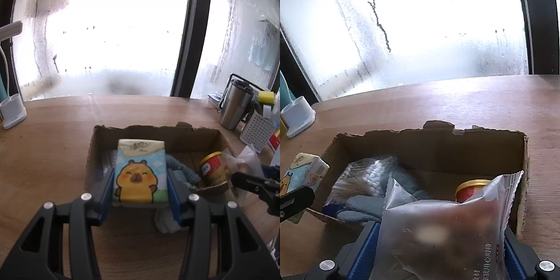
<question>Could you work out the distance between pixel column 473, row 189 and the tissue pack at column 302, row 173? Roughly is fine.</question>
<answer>152 mm.</answer>
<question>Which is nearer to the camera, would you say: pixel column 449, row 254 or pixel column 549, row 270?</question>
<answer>Pixel column 549, row 270.</answer>
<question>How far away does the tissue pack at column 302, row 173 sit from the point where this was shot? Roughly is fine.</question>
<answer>168 mm.</answer>
